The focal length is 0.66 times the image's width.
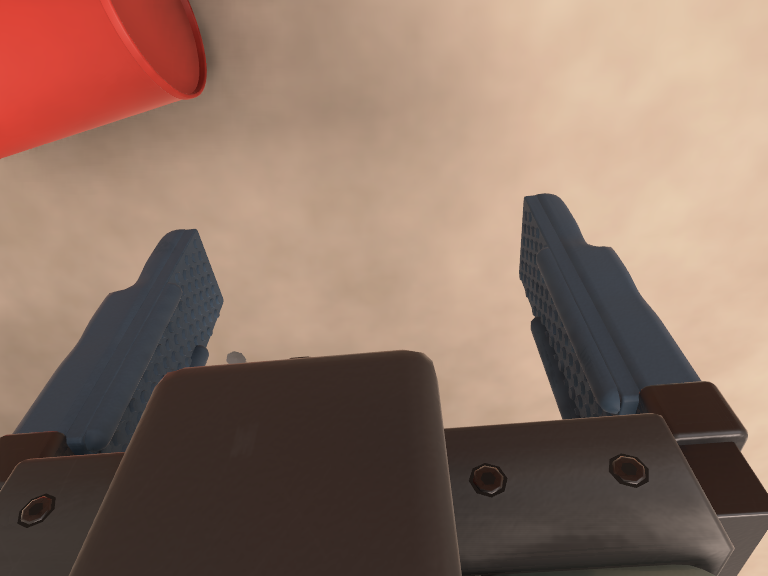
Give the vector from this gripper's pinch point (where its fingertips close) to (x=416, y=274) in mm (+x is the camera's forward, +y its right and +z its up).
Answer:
(165, 27, -3)

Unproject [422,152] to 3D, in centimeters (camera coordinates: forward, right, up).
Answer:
(27.4, 2.0, 7.2)

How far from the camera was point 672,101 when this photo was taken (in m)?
0.259

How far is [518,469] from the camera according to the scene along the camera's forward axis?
0.221 feet

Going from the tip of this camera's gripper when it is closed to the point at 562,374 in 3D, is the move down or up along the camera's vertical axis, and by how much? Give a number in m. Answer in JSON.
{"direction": "down", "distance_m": 0.032}

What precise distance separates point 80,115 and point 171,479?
0.667 feet

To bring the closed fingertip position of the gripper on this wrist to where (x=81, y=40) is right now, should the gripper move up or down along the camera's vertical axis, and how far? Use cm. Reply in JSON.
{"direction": "up", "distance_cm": 7.3}

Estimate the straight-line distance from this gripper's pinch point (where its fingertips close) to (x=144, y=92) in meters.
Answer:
0.112

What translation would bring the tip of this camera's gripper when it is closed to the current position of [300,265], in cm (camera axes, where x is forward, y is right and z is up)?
(16.0, -4.5, 0.3)

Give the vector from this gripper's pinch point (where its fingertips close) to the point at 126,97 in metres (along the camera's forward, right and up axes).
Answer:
(0.039, -0.092, 0.061)

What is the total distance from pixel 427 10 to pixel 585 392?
197 millimetres

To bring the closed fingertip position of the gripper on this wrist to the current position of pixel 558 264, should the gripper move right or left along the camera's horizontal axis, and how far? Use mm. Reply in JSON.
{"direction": "right", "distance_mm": 46}

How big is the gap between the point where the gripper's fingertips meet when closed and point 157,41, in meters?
0.124

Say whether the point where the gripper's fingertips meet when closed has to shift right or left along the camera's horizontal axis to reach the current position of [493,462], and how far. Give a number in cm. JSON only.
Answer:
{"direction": "right", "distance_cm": 2.1}

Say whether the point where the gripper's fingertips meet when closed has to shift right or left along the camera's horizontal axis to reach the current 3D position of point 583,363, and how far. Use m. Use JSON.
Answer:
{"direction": "right", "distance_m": 0.044}

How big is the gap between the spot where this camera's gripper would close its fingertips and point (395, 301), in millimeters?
180

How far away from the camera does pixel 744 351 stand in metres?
0.366

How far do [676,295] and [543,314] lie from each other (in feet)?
0.816

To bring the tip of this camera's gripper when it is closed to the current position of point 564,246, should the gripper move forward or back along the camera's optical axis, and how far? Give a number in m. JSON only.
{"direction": "back", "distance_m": 0.034}

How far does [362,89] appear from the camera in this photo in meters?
0.254
